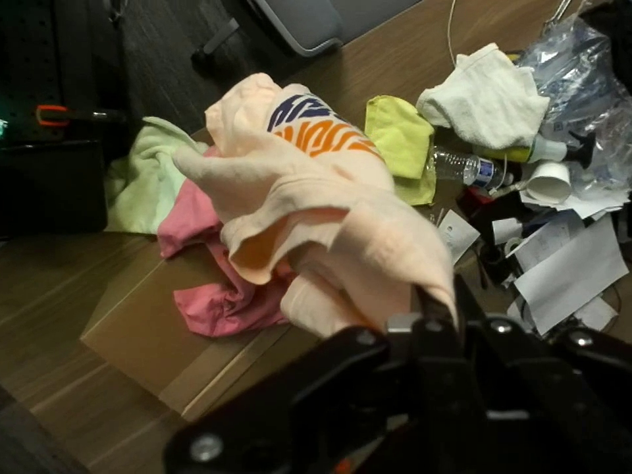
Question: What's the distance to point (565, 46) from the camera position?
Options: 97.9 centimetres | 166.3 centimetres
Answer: 97.9 centimetres

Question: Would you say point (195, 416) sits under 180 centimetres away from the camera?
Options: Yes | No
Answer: Yes

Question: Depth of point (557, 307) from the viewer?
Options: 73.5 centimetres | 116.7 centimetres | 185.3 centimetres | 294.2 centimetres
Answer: 116.7 centimetres

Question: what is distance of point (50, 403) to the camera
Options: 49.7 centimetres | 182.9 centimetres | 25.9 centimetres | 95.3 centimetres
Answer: 95.3 centimetres

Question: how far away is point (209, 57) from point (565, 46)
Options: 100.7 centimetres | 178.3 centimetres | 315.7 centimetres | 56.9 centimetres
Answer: 100.7 centimetres

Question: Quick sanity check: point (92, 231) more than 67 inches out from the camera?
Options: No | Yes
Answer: No

